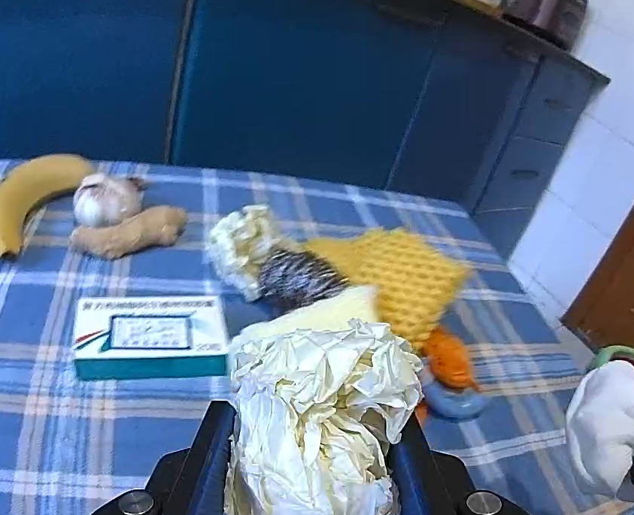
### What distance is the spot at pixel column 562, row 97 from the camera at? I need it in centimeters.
That's 114 centimeters.

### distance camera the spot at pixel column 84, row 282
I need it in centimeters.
It's 29 centimeters away.

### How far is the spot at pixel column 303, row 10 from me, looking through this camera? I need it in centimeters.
61 centimeters from the camera.

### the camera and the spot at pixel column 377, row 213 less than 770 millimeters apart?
Yes.

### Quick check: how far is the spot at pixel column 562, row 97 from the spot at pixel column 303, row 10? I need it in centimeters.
approx 89 centimeters

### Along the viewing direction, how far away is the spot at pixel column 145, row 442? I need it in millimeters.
It's 214 millimeters away.

